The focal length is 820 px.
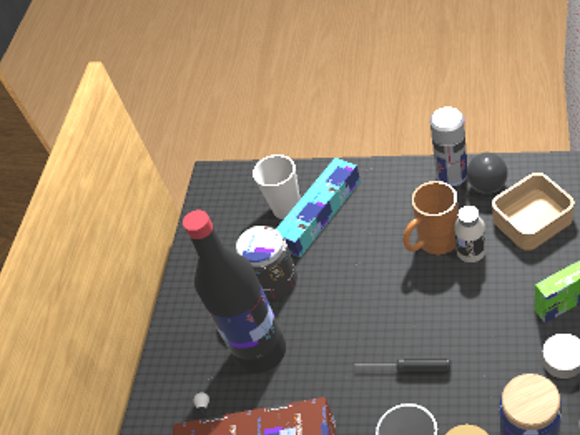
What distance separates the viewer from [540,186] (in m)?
1.287

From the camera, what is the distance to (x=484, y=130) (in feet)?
8.682

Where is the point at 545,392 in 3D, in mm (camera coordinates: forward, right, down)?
(929, 299, 207)

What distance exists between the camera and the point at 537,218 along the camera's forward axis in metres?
1.261

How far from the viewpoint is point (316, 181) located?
1.359 metres

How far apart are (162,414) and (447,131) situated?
584mm

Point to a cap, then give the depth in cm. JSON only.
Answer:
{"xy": [564, 356], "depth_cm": 107.6}

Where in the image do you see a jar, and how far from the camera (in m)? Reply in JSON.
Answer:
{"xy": [268, 259], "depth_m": 1.205}

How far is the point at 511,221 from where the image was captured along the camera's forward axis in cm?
122.3

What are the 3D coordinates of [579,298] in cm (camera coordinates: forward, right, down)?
(113.6, 41.4, 11.5)

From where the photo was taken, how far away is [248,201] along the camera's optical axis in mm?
1417

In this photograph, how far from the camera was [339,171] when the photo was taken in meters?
1.362

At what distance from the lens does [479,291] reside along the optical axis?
3.945ft
